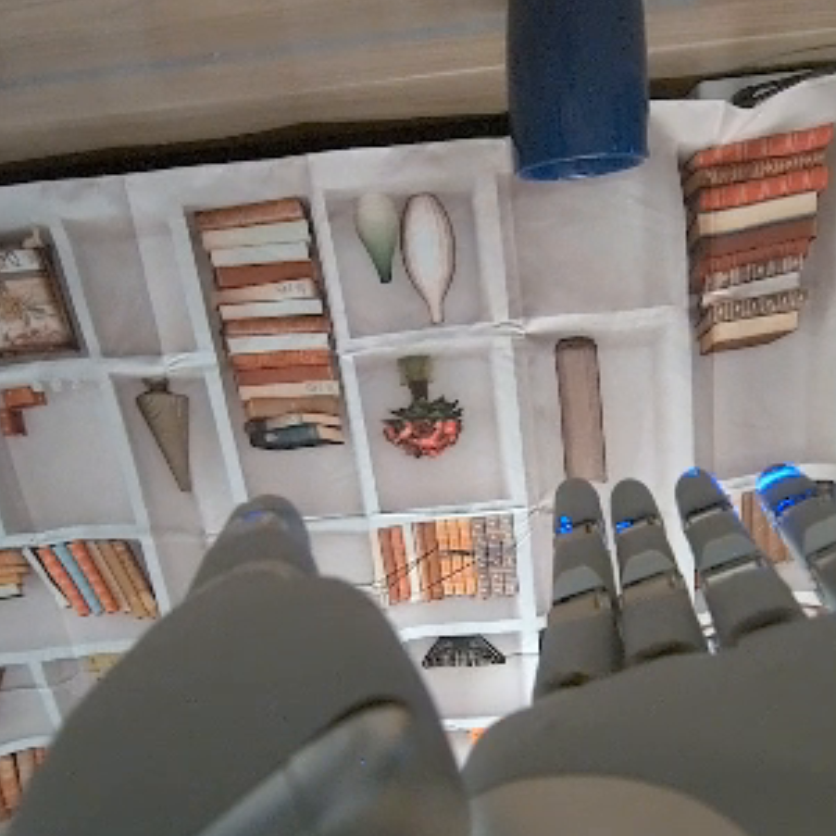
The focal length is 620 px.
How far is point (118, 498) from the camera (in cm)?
81.1
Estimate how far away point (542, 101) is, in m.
0.34
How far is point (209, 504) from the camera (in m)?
0.79
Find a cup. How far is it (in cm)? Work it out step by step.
Position in the image: (581, 76)
Edge pixels: (509, 77), (648, 77)
Apparent size = 648 − 509 = 139 px
True size ≈ 7.8 cm
Distance from the camera = focal length × true size / apparent size = 620 × 7.8 / 139 = 34.8 cm
